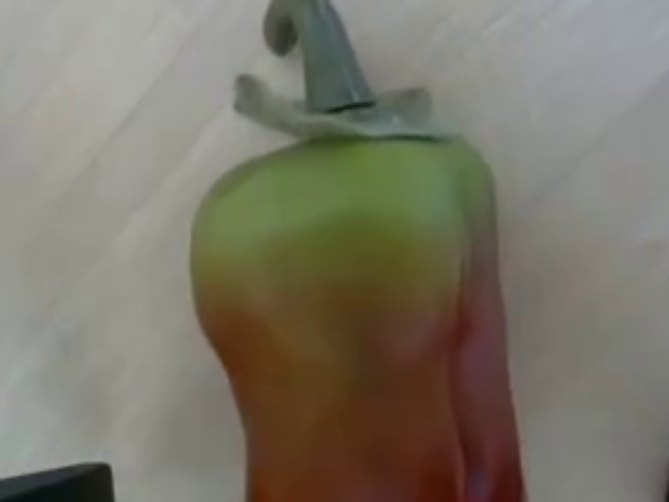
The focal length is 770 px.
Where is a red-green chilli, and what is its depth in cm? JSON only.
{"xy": [363, 457], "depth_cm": 8.4}
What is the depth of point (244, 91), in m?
0.09
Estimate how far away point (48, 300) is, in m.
0.11
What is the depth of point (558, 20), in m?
0.09
